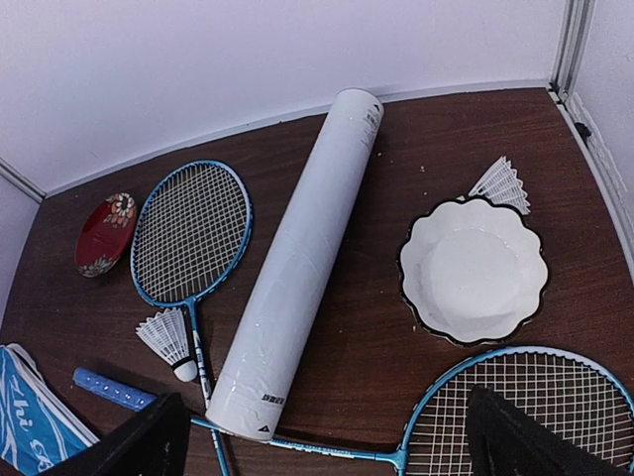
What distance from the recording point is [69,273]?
1.597ft

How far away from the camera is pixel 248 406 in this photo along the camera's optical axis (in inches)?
9.85

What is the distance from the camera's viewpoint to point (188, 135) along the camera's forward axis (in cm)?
55.1

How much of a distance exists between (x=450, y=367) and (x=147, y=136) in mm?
601

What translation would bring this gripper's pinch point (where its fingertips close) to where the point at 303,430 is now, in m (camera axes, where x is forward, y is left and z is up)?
(0.190, 0.019, -0.130)

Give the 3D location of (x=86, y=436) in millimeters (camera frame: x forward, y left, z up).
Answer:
(321, 319, -272)

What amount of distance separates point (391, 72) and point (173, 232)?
38.8 centimetres

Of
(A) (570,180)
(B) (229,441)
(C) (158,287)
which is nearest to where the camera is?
(B) (229,441)

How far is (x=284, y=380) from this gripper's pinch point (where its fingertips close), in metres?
0.196

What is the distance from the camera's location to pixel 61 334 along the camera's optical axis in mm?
427

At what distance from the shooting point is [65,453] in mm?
314

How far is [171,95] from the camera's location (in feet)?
1.556

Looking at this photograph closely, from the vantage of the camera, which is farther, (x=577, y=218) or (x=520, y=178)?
(x=520, y=178)

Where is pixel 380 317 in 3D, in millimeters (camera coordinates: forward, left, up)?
(317, -57, -79)

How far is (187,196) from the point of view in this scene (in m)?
0.470

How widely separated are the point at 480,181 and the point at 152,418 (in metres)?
0.337

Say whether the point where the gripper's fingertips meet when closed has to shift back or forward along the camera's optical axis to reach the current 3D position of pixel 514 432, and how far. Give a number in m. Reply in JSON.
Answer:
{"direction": "back", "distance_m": 0.026}

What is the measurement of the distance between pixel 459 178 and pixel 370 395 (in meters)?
0.253

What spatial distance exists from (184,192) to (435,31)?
1.403 ft

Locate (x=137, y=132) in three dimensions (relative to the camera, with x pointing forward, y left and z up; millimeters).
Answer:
(539, 342, 192)

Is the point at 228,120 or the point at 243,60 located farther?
the point at 228,120

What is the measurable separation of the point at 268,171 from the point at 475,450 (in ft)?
1.358

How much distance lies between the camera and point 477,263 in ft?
0.990

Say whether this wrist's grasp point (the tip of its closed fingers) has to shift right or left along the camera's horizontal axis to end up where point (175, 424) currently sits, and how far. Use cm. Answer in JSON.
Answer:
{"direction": "left", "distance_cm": 4.9}

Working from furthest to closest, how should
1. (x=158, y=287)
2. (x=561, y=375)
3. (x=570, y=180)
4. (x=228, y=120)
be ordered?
(x=228, y=120)
(x=158, y=287)
(x=570, y=180)
(x=561, y=375)

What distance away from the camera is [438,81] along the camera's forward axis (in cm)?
44.8

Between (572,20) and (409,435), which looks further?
(572,20)
